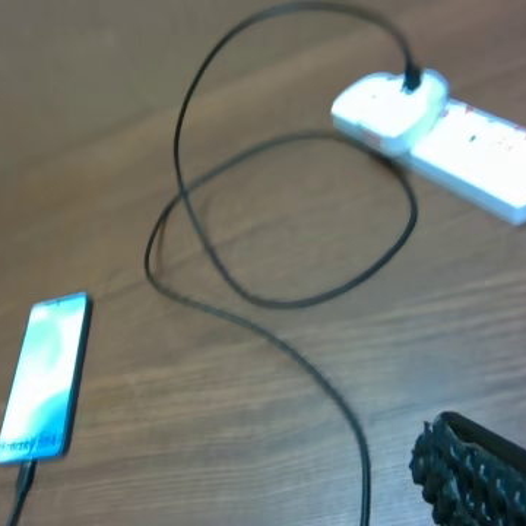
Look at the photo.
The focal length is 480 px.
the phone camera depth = 404mm.
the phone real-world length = 157mm.
